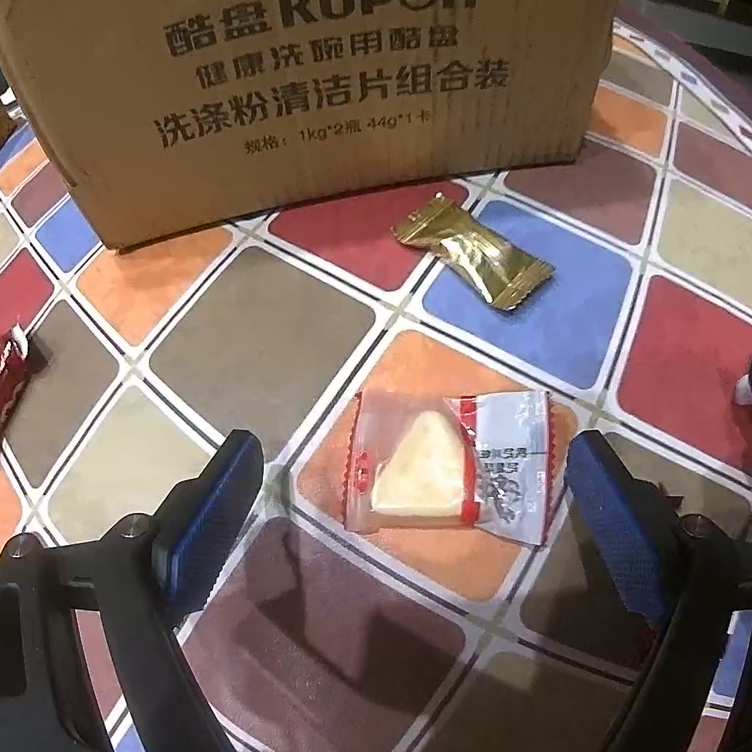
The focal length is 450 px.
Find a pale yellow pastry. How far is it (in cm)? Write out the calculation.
Position in the image: (421, 479)
Edges: (387, 462), (464, 466)
Span in the image = √((464 - 387)² + (466 - 462)²) = 77 px
True span ≈ 2.1 cm
Distance = focal length × true span / span in the image = 450 × 2.1 / 77 = 12.3 cm
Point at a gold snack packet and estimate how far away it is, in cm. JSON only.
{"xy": [502, 272], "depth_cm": 15.8}
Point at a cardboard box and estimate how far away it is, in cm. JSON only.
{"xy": [264, 23], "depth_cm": 11.4}
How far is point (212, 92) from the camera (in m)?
0.129
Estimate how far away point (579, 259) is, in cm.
17.1
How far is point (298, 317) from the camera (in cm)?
15.8
